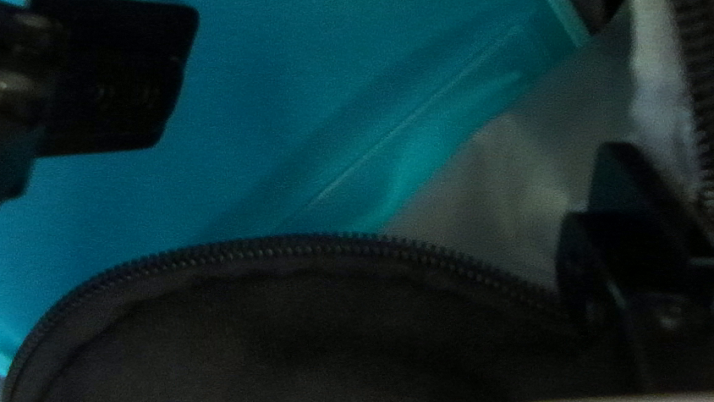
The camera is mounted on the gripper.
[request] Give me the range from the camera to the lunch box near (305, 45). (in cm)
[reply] 23.9 cm.
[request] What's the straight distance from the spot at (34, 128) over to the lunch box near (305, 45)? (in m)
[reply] 0.130 m.
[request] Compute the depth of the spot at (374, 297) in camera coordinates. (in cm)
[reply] 15.7 cm.
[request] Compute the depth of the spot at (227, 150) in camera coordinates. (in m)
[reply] 0.245 m.
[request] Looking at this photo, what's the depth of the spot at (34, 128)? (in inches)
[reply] 4.6 in.
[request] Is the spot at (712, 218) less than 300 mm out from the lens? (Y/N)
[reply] Y.
